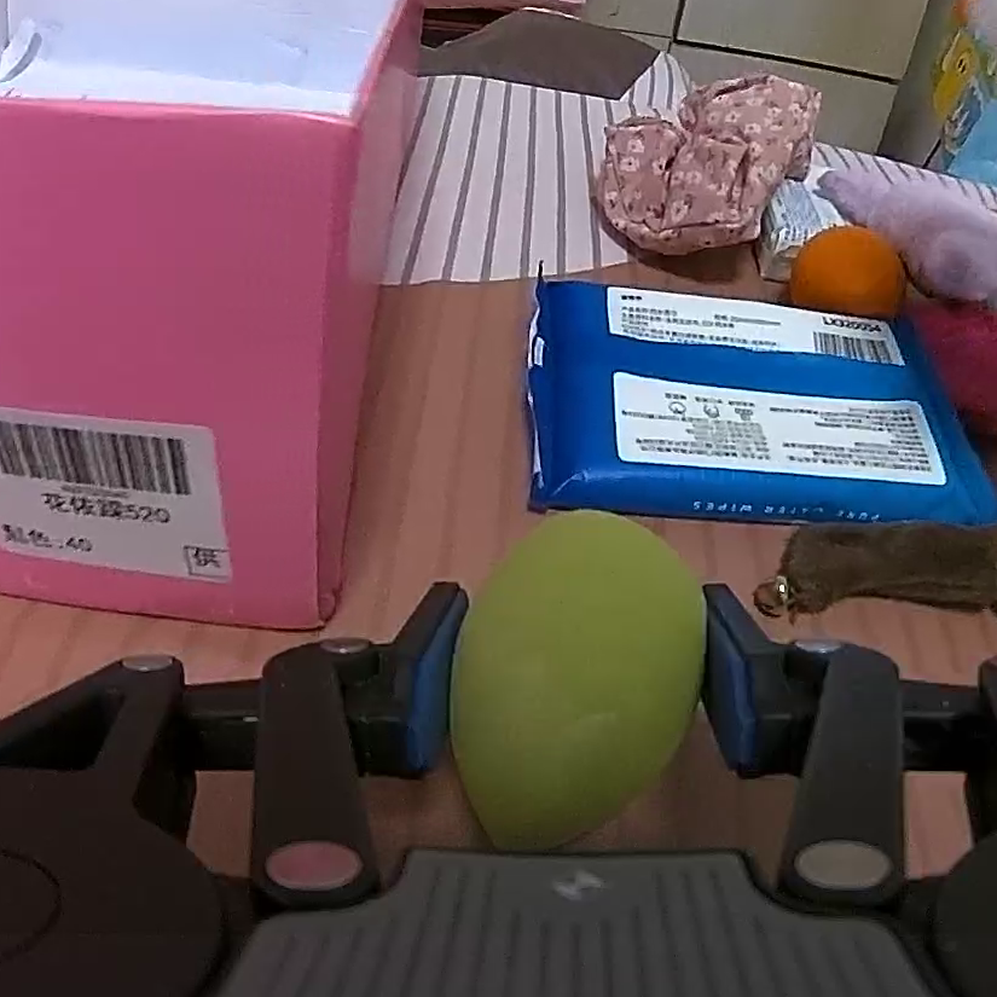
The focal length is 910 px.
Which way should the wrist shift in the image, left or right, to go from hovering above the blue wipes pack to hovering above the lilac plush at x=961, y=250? right
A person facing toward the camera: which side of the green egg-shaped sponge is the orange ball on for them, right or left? left
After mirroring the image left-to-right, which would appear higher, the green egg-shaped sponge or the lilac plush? the lilac plush
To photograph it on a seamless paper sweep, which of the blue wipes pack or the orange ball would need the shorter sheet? the orange ball
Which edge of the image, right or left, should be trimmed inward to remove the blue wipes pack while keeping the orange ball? left
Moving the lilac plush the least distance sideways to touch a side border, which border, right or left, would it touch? right
